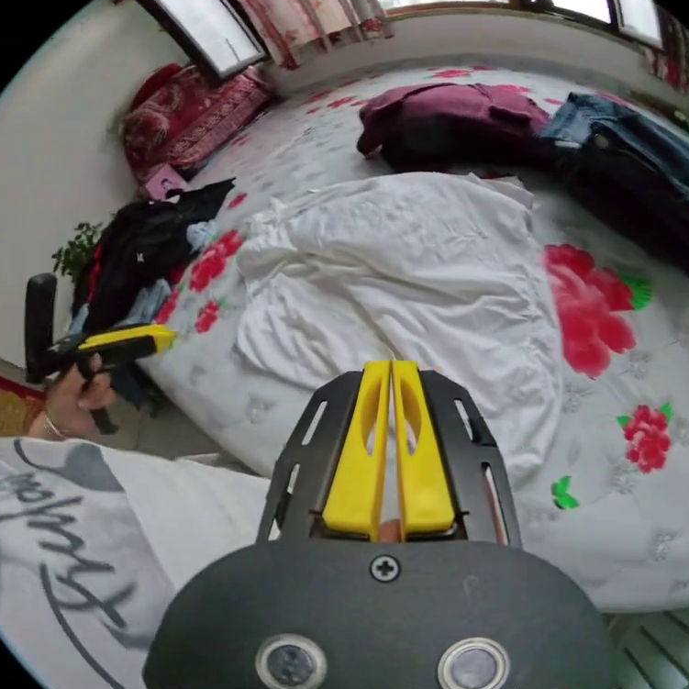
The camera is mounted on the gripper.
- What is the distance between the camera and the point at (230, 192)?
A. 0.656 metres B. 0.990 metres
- B
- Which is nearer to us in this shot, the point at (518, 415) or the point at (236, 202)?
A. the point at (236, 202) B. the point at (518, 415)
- B
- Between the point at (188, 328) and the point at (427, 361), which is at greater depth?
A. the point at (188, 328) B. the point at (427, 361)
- A
